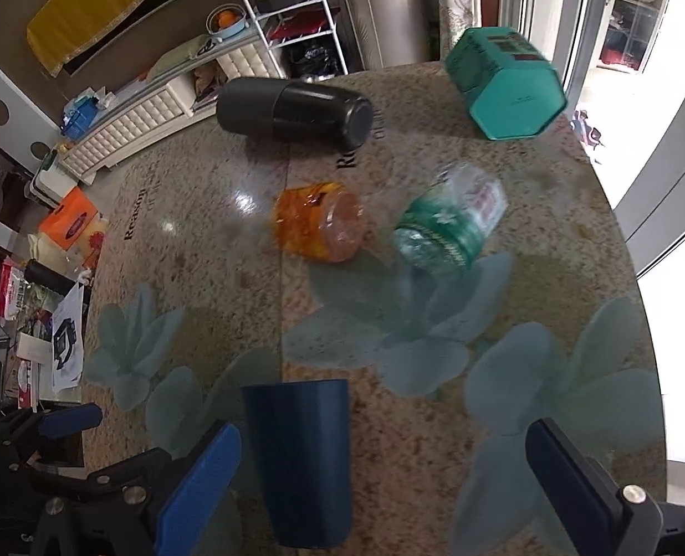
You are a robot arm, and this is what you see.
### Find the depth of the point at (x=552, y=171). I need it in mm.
Roughly 283 millimeters from the viewpoint.

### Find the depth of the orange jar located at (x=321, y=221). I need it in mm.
Roughly 247 millimeters from the viewpoint.

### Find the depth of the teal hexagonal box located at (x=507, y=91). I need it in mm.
Roughly 250 millimeters from the viewpoint.

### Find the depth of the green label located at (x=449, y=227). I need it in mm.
Roughly 219 millimeters from the viewpoint.

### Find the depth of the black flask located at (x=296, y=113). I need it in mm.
Roughly 313 millimeters from the viewpoint.

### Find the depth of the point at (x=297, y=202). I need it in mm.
Roughly 262 millimeters from the viewpoint.

